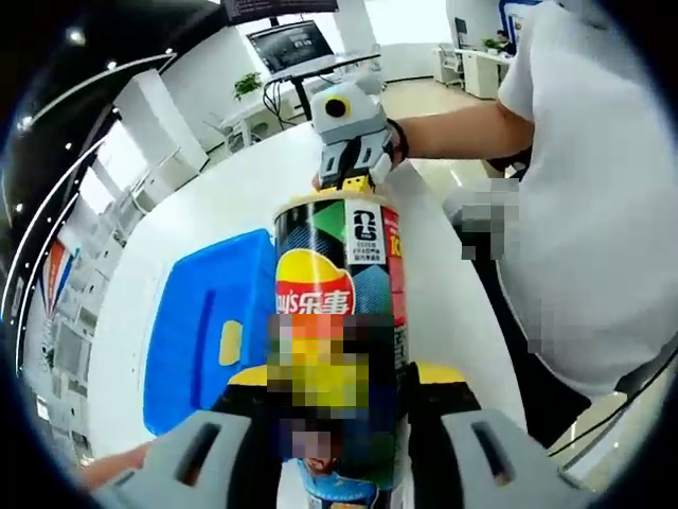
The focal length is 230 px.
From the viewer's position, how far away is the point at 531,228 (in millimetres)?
184

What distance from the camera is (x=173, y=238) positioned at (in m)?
0.457

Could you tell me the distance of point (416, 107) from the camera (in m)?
2.324

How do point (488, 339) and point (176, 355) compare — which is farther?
point (176, 355)

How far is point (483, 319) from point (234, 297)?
293 mm

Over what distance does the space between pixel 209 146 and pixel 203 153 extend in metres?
0.505

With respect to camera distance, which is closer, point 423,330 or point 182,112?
point 423,330

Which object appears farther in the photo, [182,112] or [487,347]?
[182,112]

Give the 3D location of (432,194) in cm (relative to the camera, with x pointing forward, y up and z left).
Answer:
(28.1, 8.7, -11.8)

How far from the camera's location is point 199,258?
23.4cm

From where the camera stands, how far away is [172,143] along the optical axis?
2481 millimetres

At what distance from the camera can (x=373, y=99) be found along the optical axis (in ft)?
0.652

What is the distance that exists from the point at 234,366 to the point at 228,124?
7.107 feet

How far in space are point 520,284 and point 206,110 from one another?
16.636ft

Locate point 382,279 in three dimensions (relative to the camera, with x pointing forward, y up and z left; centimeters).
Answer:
(8.7, -0.8, -1.4)

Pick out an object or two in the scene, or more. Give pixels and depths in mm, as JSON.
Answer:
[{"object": "white table", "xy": [254, 191], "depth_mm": 428}]

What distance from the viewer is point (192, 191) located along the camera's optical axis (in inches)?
24.27

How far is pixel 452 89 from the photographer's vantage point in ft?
8.627
